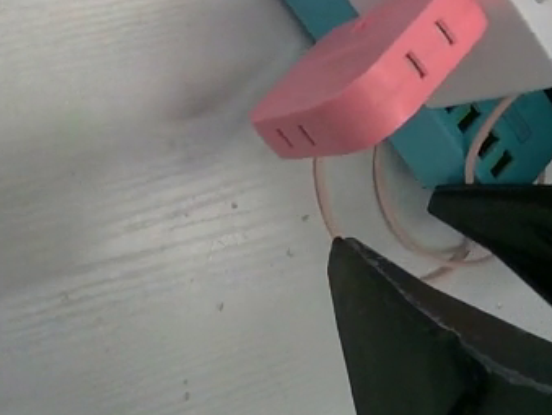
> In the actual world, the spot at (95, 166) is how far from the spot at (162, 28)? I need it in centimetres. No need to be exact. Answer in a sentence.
Going straight from the spot at (95, 166) to the spot at (162, 28) covers 6 centimetres.
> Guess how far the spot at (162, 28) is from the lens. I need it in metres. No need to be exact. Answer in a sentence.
From the viewpoint of this photo, the spot at (162, 28) is 0.22 metres away.
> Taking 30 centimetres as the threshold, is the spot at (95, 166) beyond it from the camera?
no
